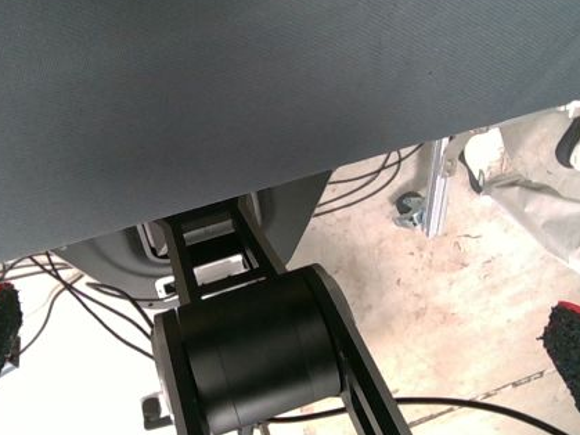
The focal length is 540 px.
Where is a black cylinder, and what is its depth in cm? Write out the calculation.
Location: (258, 345)
Endpoints: (193, 373), (326, 330)
Apparent span = √((326 − 193)² + (373 − 330)²) = 140 px
True span ≈ 11.7 cm
Distance from the camera = focal length × true span ÷ apparent span = 540 × 11.7 ÷ 140 = 45.1 cm
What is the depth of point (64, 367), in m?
1.37
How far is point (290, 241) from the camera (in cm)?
99.5
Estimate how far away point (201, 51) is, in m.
0.16
